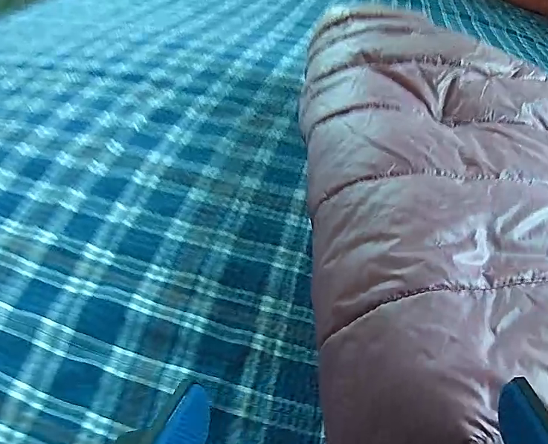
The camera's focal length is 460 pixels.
> farther from camera: the spot at column 146, row 244 or the spot at column 191, row 59?
The spot at column 191, row 59.
> For this photo, is the bed @ column 21, row 235 or the spot at column 0, row 314 closer to the camera?
The spot at column 0, row 314.
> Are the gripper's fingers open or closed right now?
They are open.
> What's the camera's distance to the spot at column 374, row 209? No need to be exact.
17 cm.
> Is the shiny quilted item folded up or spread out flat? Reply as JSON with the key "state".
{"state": "folded"}
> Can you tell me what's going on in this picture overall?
A shiny pink quilted item, which looks like a puffer jacket, lies on a blue and white plaid cloth. The cloth covers most of the view and is a bit blurry on the left. Two blue gripper fingertips poke in at the bottom edge, one on the left and one on the right.
